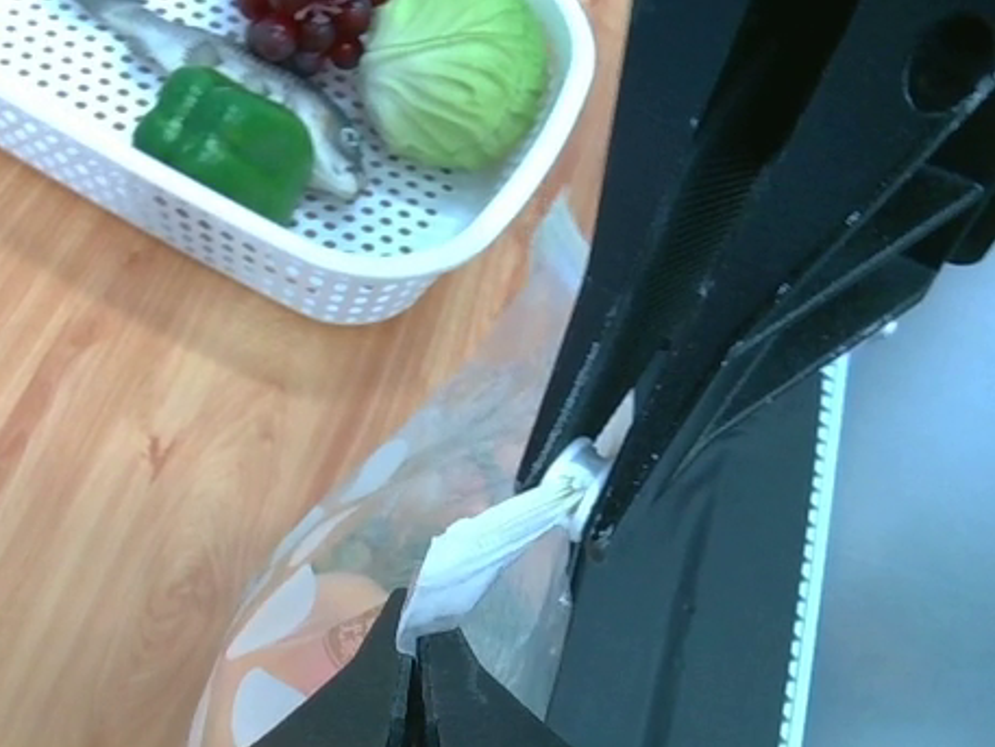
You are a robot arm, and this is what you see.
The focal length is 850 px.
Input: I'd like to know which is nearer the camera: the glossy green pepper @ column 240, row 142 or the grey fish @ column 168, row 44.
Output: The glossy green pepper
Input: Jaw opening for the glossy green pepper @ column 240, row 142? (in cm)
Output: 4.4 centimetres
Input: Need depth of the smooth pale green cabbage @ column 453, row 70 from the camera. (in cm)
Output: 41.3 centimetres
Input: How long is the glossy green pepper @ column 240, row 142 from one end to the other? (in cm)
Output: 7.7 centimetres
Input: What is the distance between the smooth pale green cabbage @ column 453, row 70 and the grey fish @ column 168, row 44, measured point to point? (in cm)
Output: 16.0 centimetres
